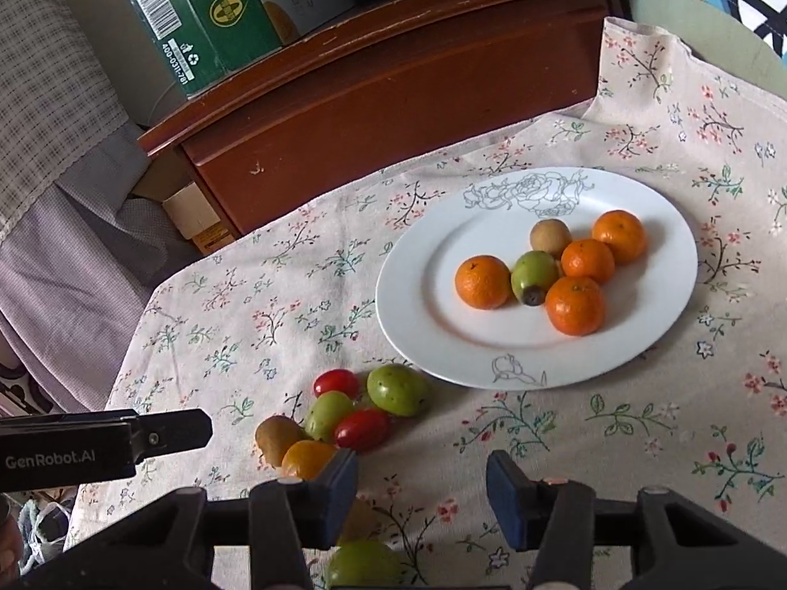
[request] After mirroring the image horizontally, which of the two has the smaller x coordinate, the kiwi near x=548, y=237 or the green fruit near x=395, y=389?
[reply] the kiwi
[request] Would the claim 'the green fruit near x=395, y=389 sits to the left of the kiwi from the camera's view' be accurate?
[reply] yes
[request] After applying np.flipud to the image, which would appear lower, the kiwi or the green fruit near x=395, y=389?
[reply] the kiwi
